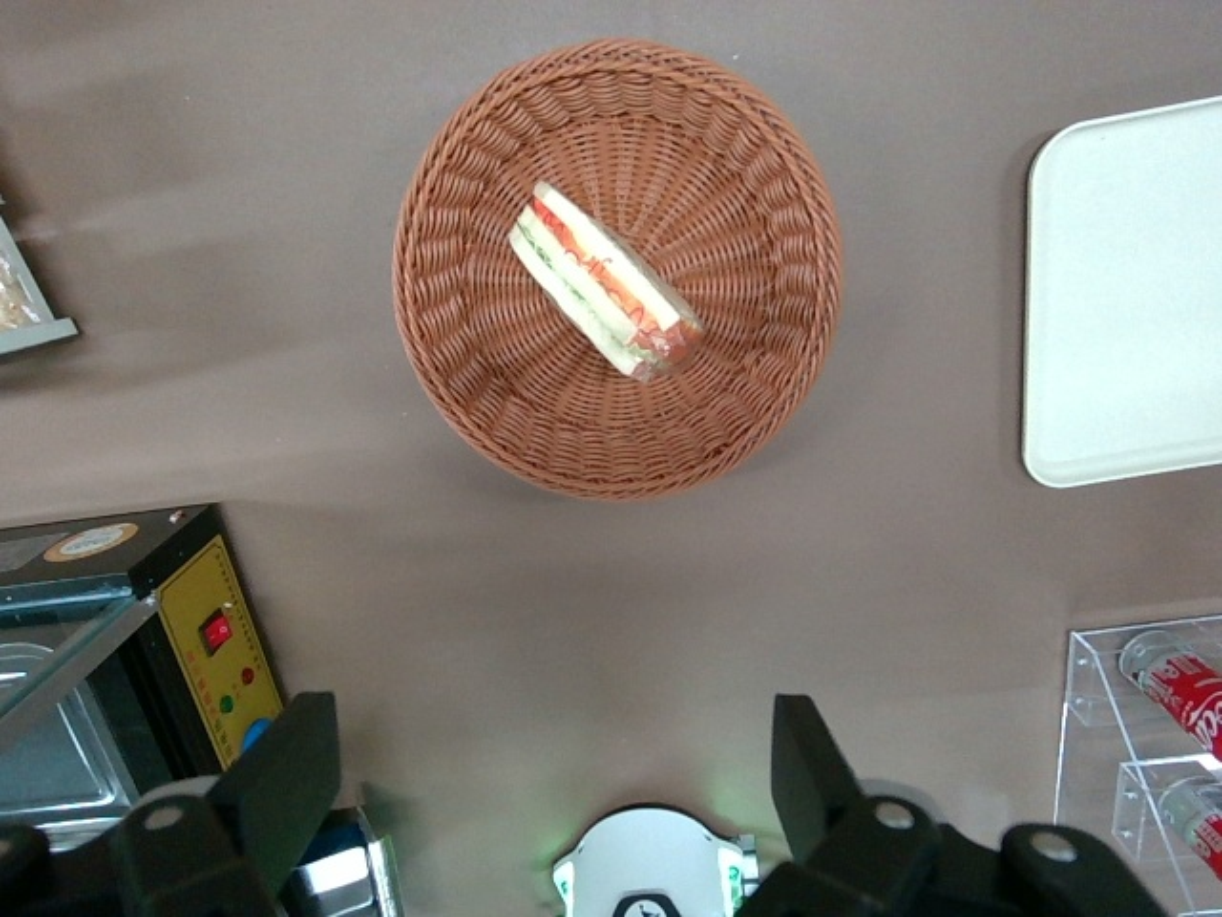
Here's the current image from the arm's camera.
Prompt: For my lab report, what is the width of the round reddish-brown wicker basket @ (461, 365), in millimeters? No need to be exact. Number only.
Response: 288

Prompt: Depth check: which is nearer the camera, the sandwich @ (602, 287) or the yellow button panel @ (210, 631)?
Response: sandwich

Prompt: The cream tray @ (1129, 287) is how far from the camera, in millimeters? No need to be exact. Number only.
Response: 531

Prompt: check: width of the sandwich @ (602, 287) < 30 millimetres?
Response: no

